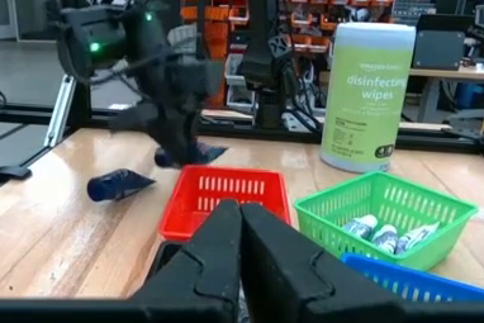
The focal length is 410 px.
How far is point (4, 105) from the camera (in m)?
0.901
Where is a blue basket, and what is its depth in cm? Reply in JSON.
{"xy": [417, 286], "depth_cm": 29.6}
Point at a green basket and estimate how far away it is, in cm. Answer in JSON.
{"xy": [406, 205], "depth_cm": 46.3}
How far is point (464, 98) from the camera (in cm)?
354.3
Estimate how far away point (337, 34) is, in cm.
59.8
